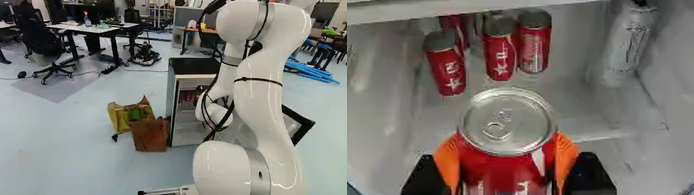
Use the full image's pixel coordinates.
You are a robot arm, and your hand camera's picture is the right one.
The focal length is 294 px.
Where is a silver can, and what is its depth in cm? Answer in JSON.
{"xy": [629, 36], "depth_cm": 41.6}
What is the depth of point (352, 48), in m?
0.283
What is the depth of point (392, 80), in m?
0.385
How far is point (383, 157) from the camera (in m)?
0.340
